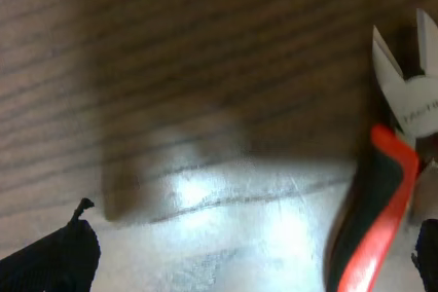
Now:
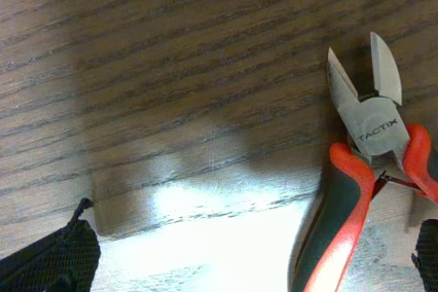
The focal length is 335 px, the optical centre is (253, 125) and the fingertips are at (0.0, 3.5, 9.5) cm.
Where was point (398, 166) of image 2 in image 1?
out of view
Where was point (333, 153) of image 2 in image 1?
[375, 136]
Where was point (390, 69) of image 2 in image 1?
[437, 48]
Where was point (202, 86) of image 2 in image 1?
[237, 71]
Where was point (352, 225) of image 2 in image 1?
[391, 213]
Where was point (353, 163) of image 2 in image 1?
[395, 146]
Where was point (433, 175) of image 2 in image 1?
out of view
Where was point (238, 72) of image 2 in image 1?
[276, 55]
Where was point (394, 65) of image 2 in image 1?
out of view
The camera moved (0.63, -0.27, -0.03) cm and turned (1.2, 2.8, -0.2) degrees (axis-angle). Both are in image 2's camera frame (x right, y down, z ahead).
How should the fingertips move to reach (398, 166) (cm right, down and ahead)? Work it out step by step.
Match in image 1: out of view, so can't triangulate
Estimated depth ≈ 8.8 cm
Right of the camera = (x - centre x) * depth / focal length = (398 - 253) * 8.8 / 335 = 3.8 cm
Down from the camera = (y - centre y) * depth / focal length = (166 - 125) * 8.8 / 335 = 1.1 cm
Offset = (right, down, depth) - fingertips = (3.8, 1.1, 8.8) - (0.0, 3.5, 9.5) = (3.8, -2.4, -0.7) cm
Between the fingers? no
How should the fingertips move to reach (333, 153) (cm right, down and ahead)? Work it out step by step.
Match in image 1: (375, 136)
Lens distortion: small
With the camera's turn undone = (375, 136) rotated by (-1.2, -2.8, 0.2) degrees = (357, 143)
Disparity in x = 357 - 333 = 24 px
Pixels from centre = 357 - 253 = 104 px
Depth = (focal length * move right - pixels from centre * move ahead) / disparity = (335 * 0.63 - 104 * (-0.03)) / 24 = (211.05 - (-3.12)) / 24 = 214.17 / 24 = 8.9 cm
Right of the camera = (x - centre x) * depth / focal length = (333 - 253) * 8.9 / 335 = 2.1 cm
Down from the camera = (y - centre y) * depth / focal length = (153 - 125) * 8.9 / 335 = 0.7 cm
Offset = (right, down, depth) - fingertips = (2.1, 0.7, 8.9) - (0.0, 3.5, 9.5) = (2.1, -2.8, -0.6) cm
Between the fingers? no
